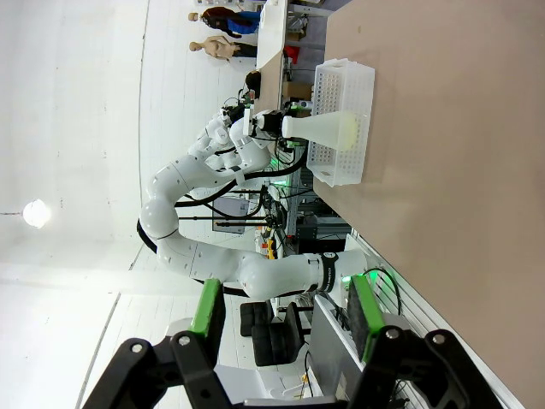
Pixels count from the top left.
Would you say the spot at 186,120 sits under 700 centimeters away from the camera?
Yes

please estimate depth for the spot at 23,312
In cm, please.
Depth: 275.0 centimeters.

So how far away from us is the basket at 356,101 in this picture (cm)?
62.7 centimeters from the camera.

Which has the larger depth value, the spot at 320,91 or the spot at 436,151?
That would be the spot at 320,91.

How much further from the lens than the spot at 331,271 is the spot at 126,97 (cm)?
By about 290.0 centimeters.

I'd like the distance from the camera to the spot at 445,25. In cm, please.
It's about 38.0 centimeters away.

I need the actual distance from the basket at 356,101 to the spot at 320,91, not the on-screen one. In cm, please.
Roughly 19.7 centimeters in a straight line.

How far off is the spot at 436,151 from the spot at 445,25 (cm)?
That's roughly 21.1 centimeters.

